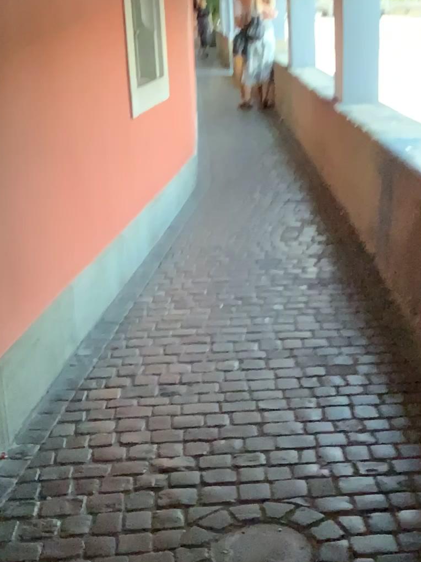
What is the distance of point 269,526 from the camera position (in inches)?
89.4

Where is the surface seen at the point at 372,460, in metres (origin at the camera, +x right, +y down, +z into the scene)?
(0.49, 0.54, 2.57)

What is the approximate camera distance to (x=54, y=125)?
332cm

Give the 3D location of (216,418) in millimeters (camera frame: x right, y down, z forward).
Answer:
(18, 458, 2892)

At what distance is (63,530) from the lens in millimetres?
2314

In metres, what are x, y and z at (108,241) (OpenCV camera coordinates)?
(-0.47, -0.18, 4.12)

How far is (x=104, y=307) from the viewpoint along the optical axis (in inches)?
156

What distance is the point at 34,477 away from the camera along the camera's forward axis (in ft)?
8.49

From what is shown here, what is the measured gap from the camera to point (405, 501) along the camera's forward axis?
7.69 ft

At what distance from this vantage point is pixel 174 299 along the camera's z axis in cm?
406

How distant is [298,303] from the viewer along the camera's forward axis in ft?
12.9

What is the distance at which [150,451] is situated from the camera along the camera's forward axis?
2700mm
